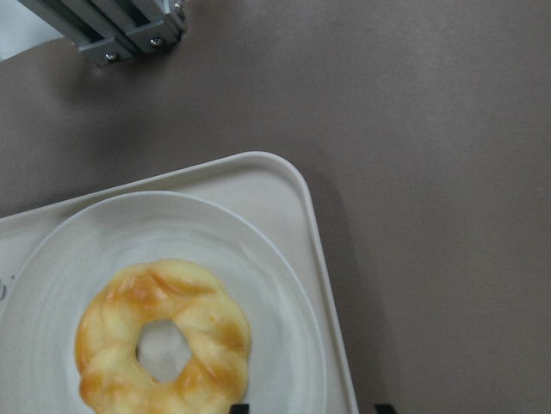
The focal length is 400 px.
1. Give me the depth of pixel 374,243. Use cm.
Roughly 22.6 centimetres.
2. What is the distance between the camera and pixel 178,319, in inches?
Roughly 8.5 inches from the viewpoint.
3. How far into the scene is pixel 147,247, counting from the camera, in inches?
Pixel 147,247 sits about 9.9 inches away.
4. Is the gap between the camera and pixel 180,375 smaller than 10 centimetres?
no
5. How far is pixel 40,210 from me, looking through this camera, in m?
0.264 metres, roughly.
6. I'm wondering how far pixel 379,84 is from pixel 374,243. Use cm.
Just about 9.4 centimetres.
